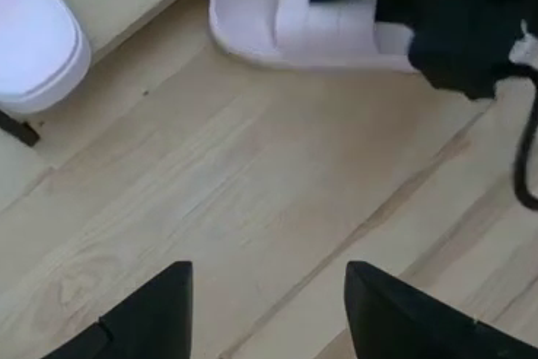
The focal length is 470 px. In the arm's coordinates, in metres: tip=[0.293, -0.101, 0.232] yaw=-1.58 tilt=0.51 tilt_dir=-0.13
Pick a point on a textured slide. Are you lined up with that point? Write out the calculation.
Textured slide: pixel (285, 32)
Going straight down, the gripper lands at: (227, 282)
Offset right in the picture ≈ 0.043 m
Offset up in the picture ≈ 0.183 m
Picture right, in the arm's axes = (cos(yaw), sin(yaw)) = (cos(-1.58), sin(-1.58)) = (-0.009, -1.000)
Picture up, in the arm's axes = (-sin(yaw), cos(yaw)) = (1.000, -0.009)
Move = offset right × picture right + offset up × picture up = 0.043 × (-0.009, -1.000) + 0.183 × (1.000, -0.009) = (0.183, -0.045) m
New position = tip + move = (0.293, -0.101) + (0.183, -0.045) = (0.476, -0.146) m
Distance to move = √(0.183² + (-0.045)²) = 0.188 m
Lined up (within 0.02 m)? 0.188 ≥ 0.02, so no
